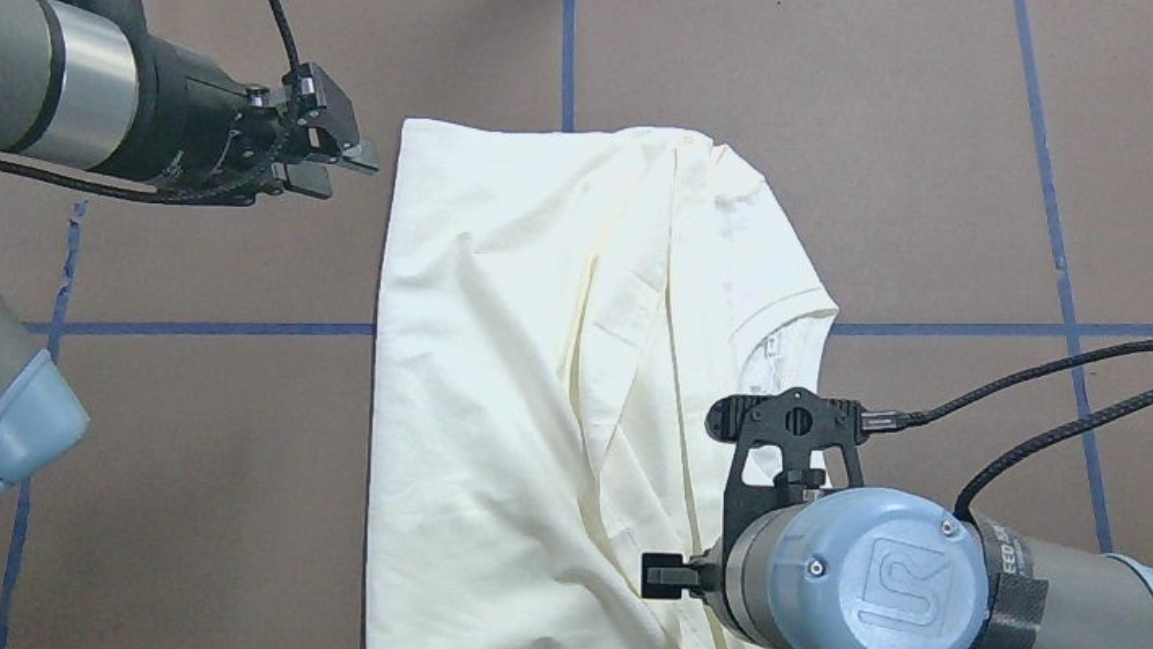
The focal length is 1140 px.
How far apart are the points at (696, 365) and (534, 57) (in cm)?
32.5
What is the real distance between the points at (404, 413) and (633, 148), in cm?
29.2
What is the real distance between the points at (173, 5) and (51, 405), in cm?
58.1
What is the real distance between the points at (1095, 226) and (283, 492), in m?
0.685
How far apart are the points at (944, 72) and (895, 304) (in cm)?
23.8
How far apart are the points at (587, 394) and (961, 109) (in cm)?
43.0
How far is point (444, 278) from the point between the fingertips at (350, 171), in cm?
17.9
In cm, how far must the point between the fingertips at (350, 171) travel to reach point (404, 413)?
19.7
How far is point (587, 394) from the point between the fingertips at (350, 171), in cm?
23.4
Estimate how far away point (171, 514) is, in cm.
84.0
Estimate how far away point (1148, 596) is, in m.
0.467
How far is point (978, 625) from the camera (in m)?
0.435
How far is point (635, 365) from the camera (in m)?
0.865
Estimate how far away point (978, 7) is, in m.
1.021
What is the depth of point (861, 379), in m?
0.889
